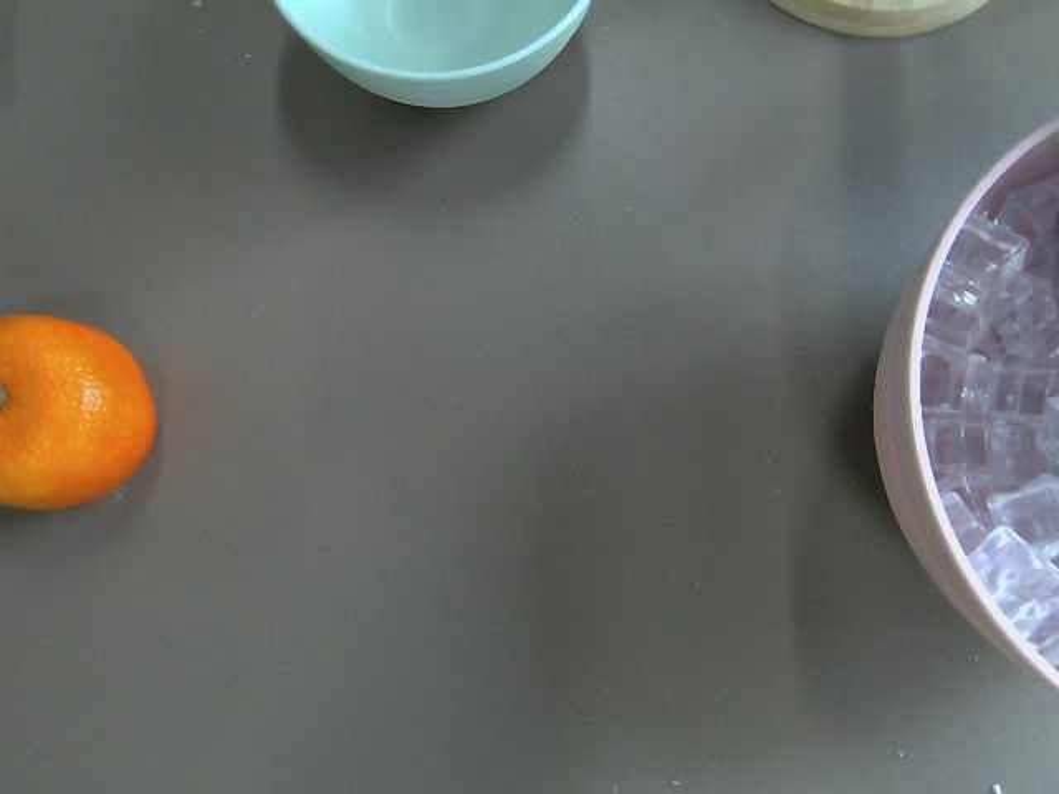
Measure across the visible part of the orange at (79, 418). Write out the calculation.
Actual size ≈ 6.6 cm
Edge pixels: (79, 325), (79, 503)
Size in the image = 503 − 325 = 178 px
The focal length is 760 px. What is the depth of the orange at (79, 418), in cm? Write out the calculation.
Distance = focal length × actual size / size in the image = 760 × 6.6 / 178 = 28.2 cm
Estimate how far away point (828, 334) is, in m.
0.32
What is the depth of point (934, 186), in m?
0.33
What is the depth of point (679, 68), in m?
0.34
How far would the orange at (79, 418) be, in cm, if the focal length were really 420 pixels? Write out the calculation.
Distance = focal length × actual size / size in the image = 420 × 6.6 / 178 = 15.6 cm
